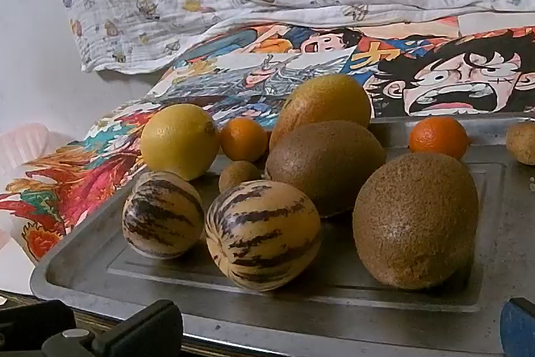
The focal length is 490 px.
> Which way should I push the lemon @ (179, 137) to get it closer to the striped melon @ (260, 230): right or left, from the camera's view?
Right
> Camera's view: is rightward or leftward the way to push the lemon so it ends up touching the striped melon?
Rightward
